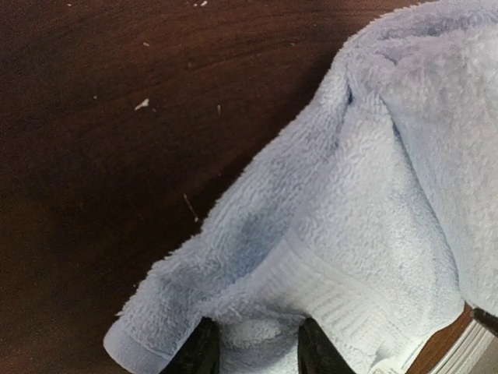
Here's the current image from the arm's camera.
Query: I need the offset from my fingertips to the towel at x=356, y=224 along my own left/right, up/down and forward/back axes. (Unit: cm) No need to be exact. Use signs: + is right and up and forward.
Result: (4, 4, 2)
